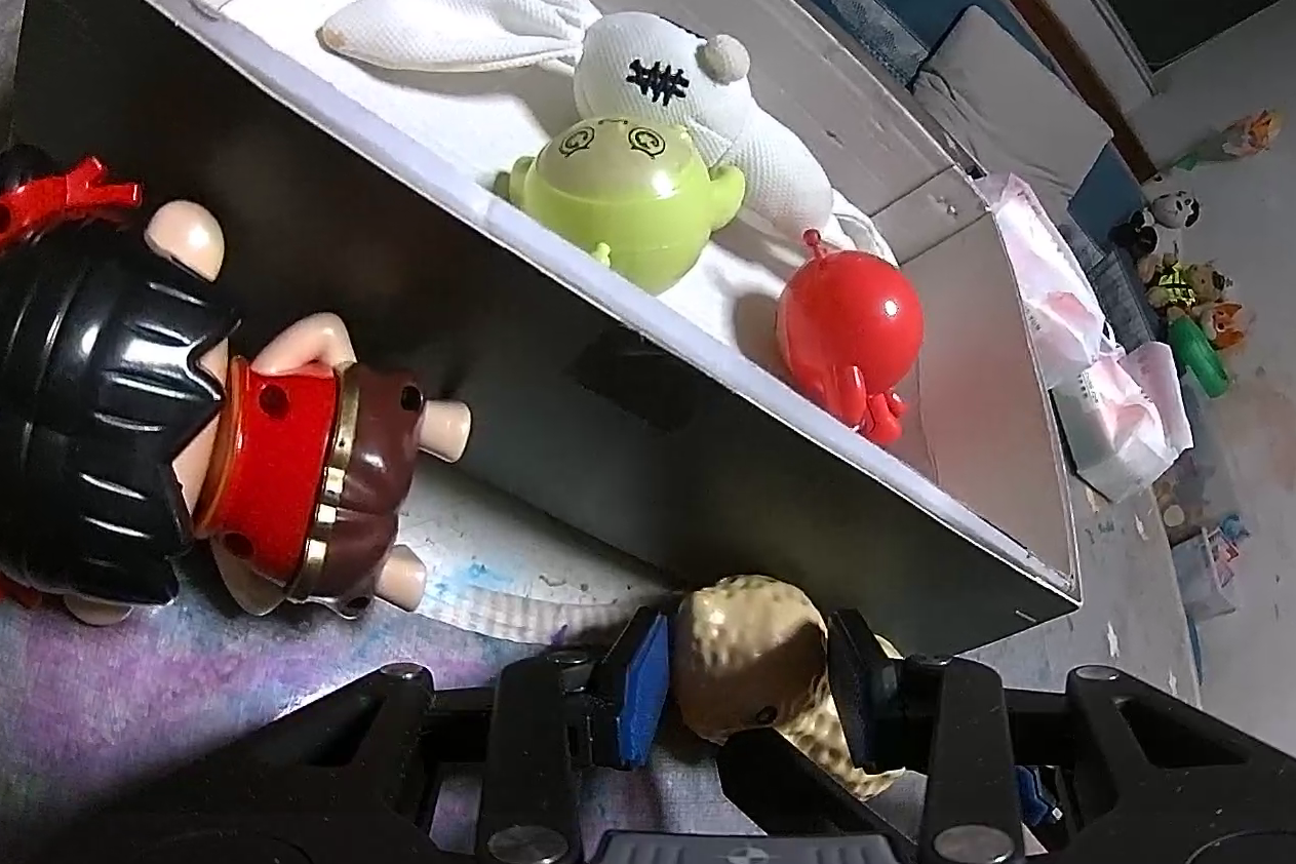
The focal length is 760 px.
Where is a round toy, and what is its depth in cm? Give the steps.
Location: (851, 316)
Edge pixels: (778, 311), (913, 364)
Size in the image = √((913 − 778)² + (364 − 311)²) = 145 px
Real size ≈ 4.6 cm
Distance = focal length × real size / size in the image = 760 × 4.6 / 145 = 24.1 cm
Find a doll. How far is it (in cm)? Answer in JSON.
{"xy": [99, 431], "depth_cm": 6.8}
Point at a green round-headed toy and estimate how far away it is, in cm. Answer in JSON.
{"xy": [629, 191], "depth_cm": 16.5}
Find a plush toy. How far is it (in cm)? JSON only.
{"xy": [503, 5], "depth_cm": 18.7}
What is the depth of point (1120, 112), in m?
2.40
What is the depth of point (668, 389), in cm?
12.6
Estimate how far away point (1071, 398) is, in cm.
47.9
